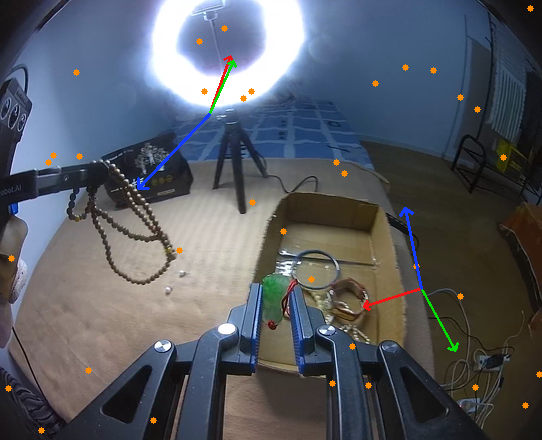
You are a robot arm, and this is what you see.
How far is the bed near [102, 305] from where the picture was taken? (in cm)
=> 26.9 cm
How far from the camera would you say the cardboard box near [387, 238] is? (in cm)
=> 27.5 cm
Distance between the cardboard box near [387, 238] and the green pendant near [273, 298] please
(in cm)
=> 23.1 cm
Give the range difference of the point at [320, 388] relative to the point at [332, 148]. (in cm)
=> -43.9 cm
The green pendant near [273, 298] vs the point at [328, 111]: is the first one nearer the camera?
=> Yes
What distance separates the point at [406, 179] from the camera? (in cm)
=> 111.2 cm
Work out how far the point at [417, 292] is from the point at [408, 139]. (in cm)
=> 172.2 cm
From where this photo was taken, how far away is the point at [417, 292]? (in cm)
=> 27.8 cm
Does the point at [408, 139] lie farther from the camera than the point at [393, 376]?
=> Yes
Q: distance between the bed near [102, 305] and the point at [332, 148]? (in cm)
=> 75.4 cm
